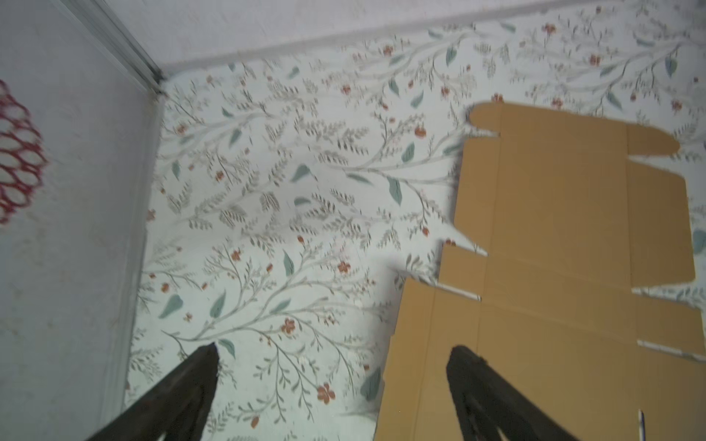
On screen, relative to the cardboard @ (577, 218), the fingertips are lower.
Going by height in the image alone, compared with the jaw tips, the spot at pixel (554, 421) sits lower.
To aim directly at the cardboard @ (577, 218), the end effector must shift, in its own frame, down.
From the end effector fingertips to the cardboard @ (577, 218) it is 333 mm.
